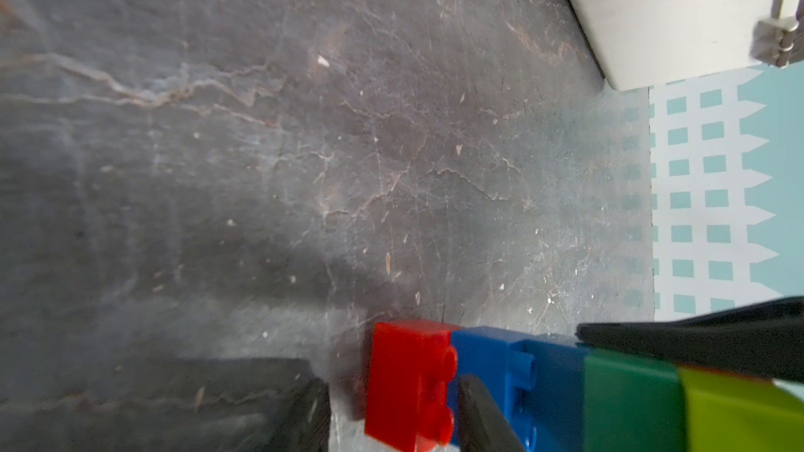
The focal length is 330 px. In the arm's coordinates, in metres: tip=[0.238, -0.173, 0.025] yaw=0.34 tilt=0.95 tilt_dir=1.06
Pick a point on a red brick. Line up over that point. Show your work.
Red brick: pixel (409, 384)
Going straight down, the gripper lands at: (352, 382)
Error right in the image ≈ 0.007 m
Error up in the image ≈ 0.002 m
Image right, in the arm's axes = (cos(yaw), sin(yaw)) = (cos(0.34), sin(0.34)) = (0.943, 0.333)
Image up, in the arm's axes = (-sin(yaw), cos(yaw)) = (-0.333, 0.943)
Move = error right · image right + error up · image up = 0.007 · (0.943, 0.333) + 0.002 · (-0.333, 0.943) = (0.006, 0.004) m
New position = tip + move = (0.238, -0.173) + (0.006, 0.004) = (0.244, -0.169) m
Length of the move = √(0.006² + 0.004²) = 0.007 m
Lined up already (within 0.02 m)? 0.007 < 0.02, so yes
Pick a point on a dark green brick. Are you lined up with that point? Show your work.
Dark green brick: pixel (633, 431)
Going straight down, the gripper lands at: (352, 382)
Error right in the image ≈ 0.030 m
Error up in the image ≈ -0.001 m
Image right, in the arm's axes = (cos(yaw), sin(yaw)) = (cos(0.34), sin(0.34)) = (0.943, 0.333)
Image up, in the arm's axes = (-sin(yaw), cos(yaw)) = (-0.333, 0.943)
Move = error right · image right + error up · image up = 0.030 · (0.943, 0.333) + (-0.001) · (-0.333, 0.943) = (0.029, 0.009) m
New position = tip + move = (0.238, -0.173) + (0.029, 0.009) = (0.267, -0.164) m
Length of the move = √(0.029² + 0.009²) = 0.030 m
Lined up (within 0.02 m)? 0.030 ≥ 0.02, so no
